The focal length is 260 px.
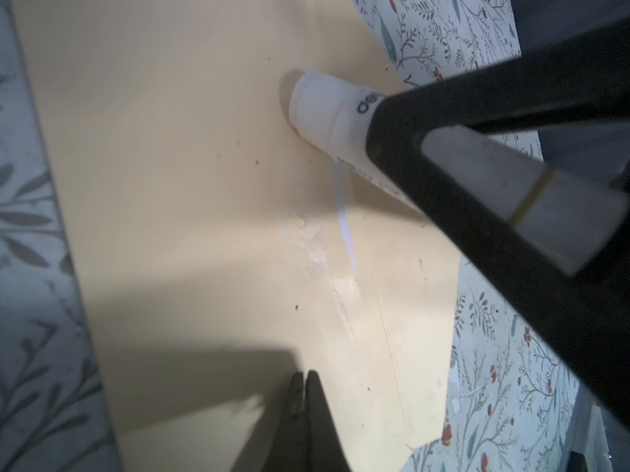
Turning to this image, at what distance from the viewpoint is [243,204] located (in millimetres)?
91

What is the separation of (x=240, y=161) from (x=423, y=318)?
129 mm

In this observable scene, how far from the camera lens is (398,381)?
135mm

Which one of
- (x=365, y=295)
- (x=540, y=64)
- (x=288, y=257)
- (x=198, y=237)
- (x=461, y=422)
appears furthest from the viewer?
(x=461, y=422)

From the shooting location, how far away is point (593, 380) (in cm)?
4.6

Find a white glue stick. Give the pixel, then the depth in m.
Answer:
(325,110), 0.090 m

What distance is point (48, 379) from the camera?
0.06 metres

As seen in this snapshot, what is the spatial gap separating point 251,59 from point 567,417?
479 mm

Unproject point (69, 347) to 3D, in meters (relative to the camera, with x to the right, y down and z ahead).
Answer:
(-0.059, 0.025, 0.061)

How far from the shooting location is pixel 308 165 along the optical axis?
111mm

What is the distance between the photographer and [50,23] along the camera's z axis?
65 millimetres

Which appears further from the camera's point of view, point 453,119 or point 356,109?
point 356,109

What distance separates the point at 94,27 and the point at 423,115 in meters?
0.09

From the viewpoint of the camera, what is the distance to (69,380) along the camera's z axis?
60 millimetres

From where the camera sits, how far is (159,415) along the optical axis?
0.231 feet

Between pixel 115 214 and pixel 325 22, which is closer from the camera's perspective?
pixel 115 214

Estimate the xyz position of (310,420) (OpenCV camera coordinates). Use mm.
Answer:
(-1, 46, 71)

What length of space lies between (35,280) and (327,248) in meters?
0.09
